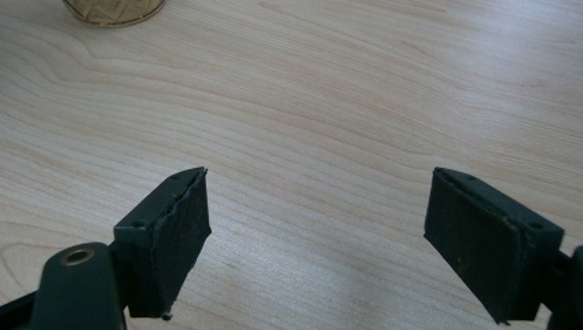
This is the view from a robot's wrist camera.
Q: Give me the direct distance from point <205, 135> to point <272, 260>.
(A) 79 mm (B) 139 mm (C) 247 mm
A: (A) 79 mm
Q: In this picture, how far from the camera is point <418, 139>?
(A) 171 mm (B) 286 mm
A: (A) 171 mm
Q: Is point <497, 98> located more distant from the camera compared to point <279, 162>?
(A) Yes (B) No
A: (A) Yes
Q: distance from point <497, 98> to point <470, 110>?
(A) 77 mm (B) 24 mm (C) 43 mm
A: (B) 24 mm
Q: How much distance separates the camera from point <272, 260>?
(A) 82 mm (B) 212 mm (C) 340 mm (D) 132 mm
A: (D) 132 mm
